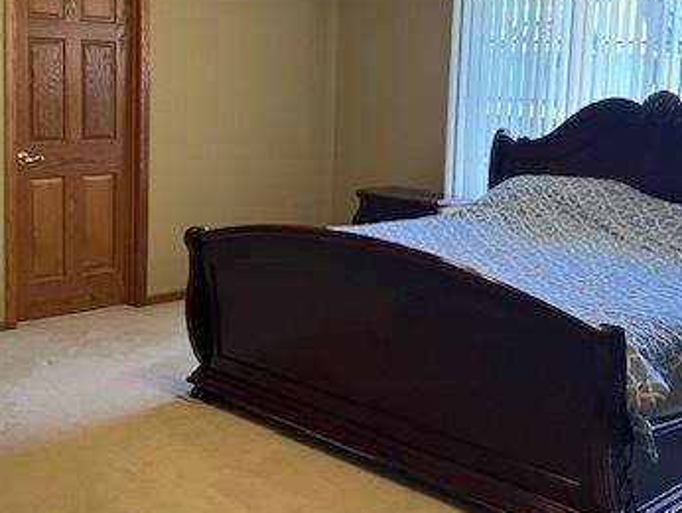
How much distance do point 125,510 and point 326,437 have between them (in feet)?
2.71

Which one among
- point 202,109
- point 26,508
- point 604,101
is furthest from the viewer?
point 202,109

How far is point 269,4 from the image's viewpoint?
6339 millimetres

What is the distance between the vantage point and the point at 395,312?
3.57m

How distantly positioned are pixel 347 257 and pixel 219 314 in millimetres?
847

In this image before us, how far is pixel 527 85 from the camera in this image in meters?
5.67

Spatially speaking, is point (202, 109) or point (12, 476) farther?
point (202, 109)

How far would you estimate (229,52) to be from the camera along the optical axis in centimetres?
619

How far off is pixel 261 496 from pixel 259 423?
2.24 feet

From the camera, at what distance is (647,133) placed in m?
4.93

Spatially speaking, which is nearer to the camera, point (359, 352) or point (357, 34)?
point (359, 352)

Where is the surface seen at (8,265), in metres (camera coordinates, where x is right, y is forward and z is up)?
(-1.74, 5.38, -0.04)

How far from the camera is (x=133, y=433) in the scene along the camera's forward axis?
4.05 meters

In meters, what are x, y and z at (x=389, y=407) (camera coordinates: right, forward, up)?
(0.17, 3.67, -0.53)

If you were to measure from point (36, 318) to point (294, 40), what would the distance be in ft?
7.84

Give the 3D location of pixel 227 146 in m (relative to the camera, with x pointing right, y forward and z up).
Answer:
(-0.70, 6.30, 0.68)

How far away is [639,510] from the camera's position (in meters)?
3.17

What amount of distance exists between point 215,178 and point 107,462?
2.81 metres

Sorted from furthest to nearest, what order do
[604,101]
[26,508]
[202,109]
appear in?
[202,109]
[604,101]
[26,508]

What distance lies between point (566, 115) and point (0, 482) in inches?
135

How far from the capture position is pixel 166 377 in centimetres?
470

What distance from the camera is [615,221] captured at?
4.72 meters

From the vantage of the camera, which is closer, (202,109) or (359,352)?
(359,352)
